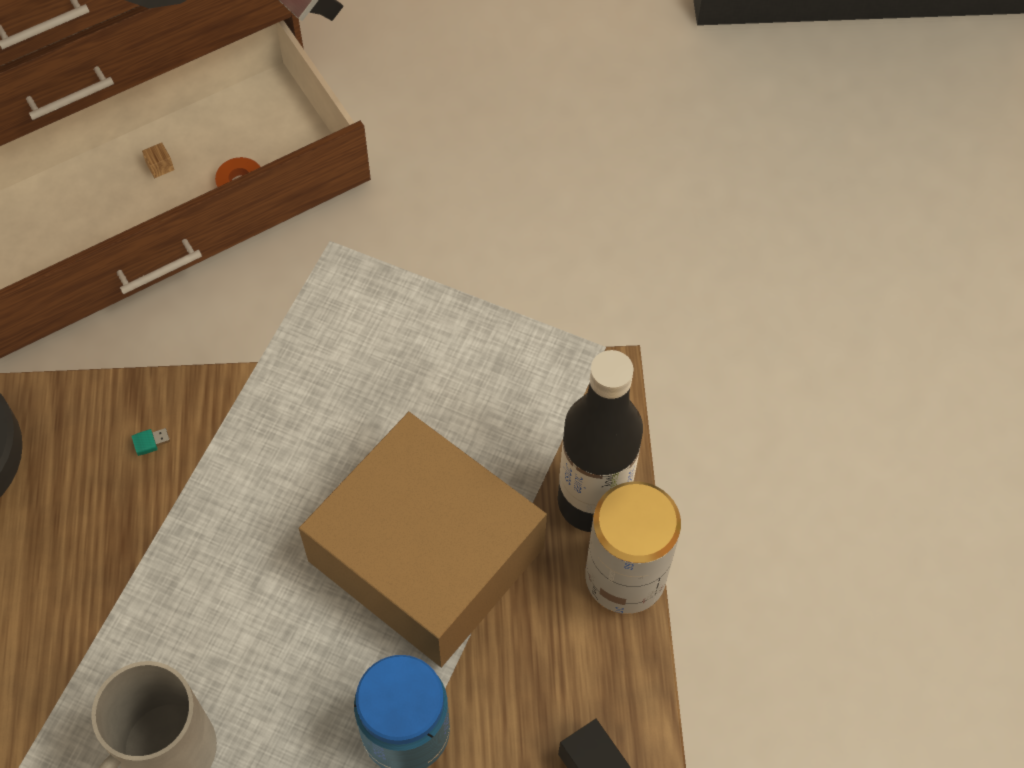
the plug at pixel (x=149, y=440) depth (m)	1.30
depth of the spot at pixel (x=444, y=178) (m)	2.33
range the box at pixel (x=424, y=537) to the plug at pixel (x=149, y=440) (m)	0.27
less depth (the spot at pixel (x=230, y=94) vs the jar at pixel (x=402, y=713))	jar at pixel (x=402, y=713)
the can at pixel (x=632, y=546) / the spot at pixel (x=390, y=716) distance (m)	0.22
